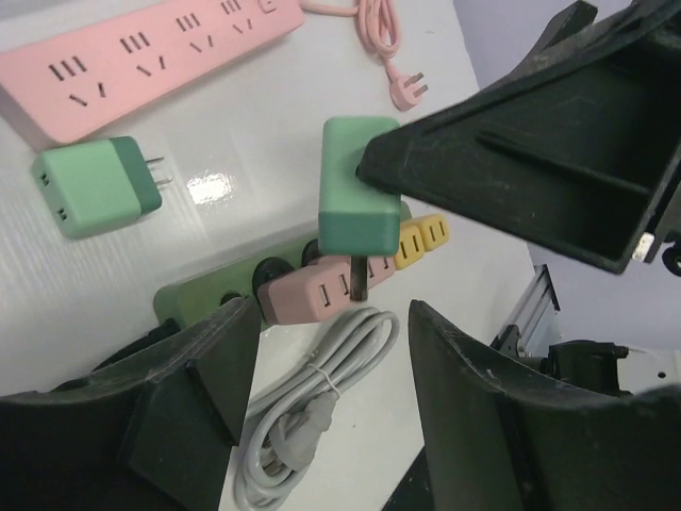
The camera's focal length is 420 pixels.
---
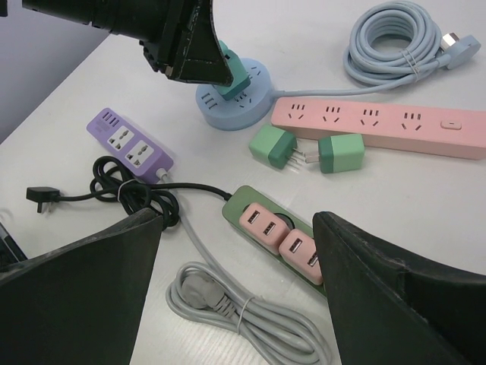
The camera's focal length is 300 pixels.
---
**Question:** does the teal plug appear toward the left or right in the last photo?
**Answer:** Right.

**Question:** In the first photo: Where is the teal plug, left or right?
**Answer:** Left.

